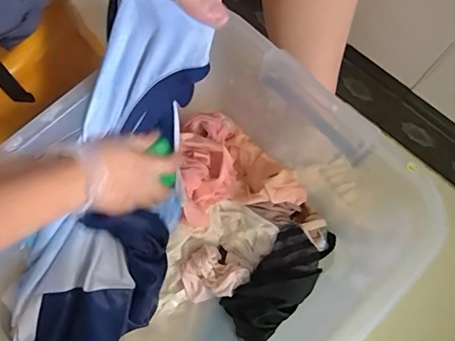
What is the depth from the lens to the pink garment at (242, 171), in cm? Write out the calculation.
Edges: (184, 192), (306, 192)
True size across the view: about 16.6 cm
Apparent size = 306 - 184 = 122 px
Focal length: about 430 px
Distance = focal length * true size / apparent size = 430 * 16.6 / 122 = 58.5 cm
